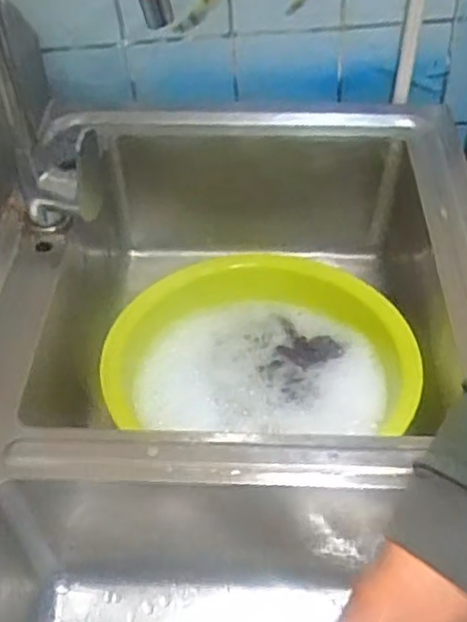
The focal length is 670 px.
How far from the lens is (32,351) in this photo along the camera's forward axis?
0.685 meters

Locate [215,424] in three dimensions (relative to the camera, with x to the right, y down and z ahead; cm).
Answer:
(-2.1, 13.0, 75.2)

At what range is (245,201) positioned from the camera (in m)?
0.994

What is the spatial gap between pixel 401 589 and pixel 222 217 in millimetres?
726

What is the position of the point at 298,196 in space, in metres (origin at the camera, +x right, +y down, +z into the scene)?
(0.092, -0.161, 0.979)

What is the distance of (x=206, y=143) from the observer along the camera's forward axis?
0.930 meters

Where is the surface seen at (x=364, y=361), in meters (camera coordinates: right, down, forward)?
(0.160, 0.063, 0.816)

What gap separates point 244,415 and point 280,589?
196 mm

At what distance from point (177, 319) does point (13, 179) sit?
9.88 inches

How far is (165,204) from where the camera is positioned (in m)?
0.997

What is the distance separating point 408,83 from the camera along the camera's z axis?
94.9 centimetres

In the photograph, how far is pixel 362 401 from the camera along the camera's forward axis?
2.551ft

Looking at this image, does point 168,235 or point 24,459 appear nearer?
point 24,459

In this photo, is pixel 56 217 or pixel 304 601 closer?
pixel 304 601

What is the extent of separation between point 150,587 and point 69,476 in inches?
8.12

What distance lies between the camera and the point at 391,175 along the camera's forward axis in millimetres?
939

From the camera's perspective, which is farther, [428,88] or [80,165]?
[428,88]

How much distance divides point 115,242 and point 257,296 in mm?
284

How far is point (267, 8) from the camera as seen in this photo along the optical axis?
878 millimetres

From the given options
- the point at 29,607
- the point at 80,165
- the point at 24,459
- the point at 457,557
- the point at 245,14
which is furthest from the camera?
the point at 245,14

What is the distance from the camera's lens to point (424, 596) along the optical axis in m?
0.353

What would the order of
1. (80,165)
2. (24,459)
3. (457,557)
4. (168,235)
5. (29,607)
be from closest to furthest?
(457,557) → (24,459) → (29,607) → (80,165) → (168,235)

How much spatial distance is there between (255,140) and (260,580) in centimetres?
56.7
